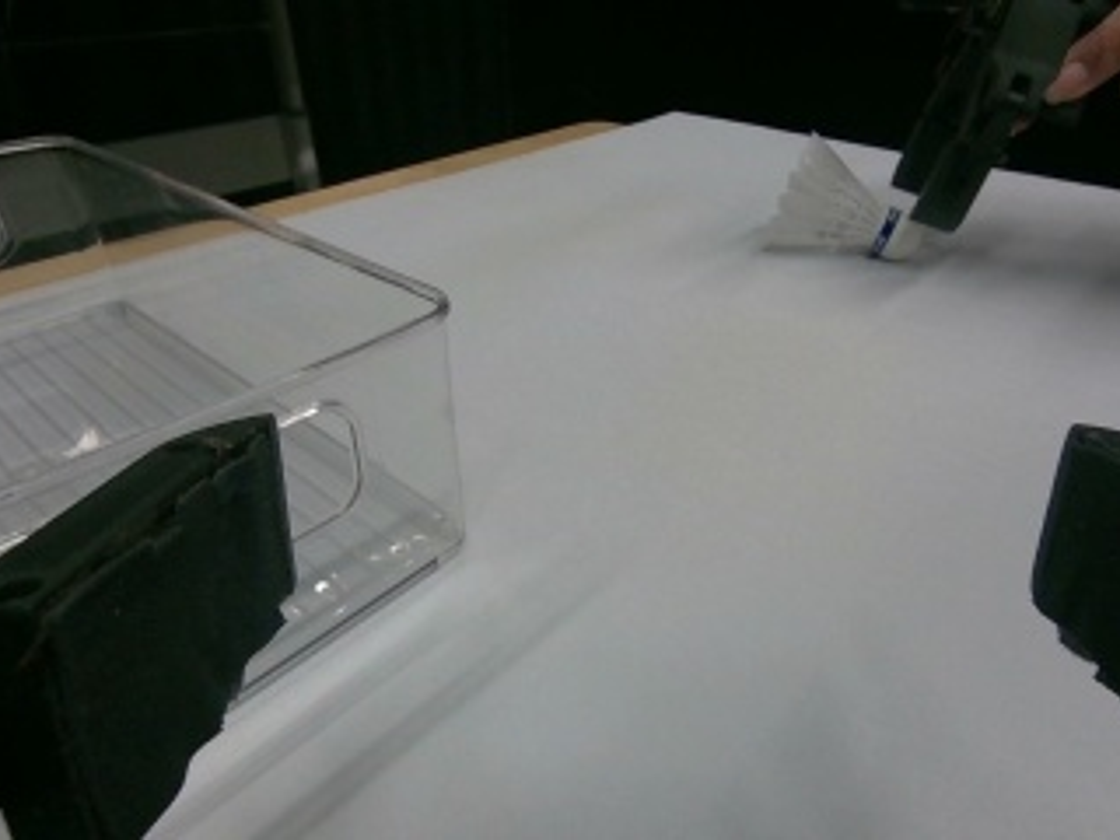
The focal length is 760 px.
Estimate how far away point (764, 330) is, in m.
0.346
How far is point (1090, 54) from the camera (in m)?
0.340
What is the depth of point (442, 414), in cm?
19.3
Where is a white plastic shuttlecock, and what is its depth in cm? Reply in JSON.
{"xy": [834, 218], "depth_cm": 41.7}
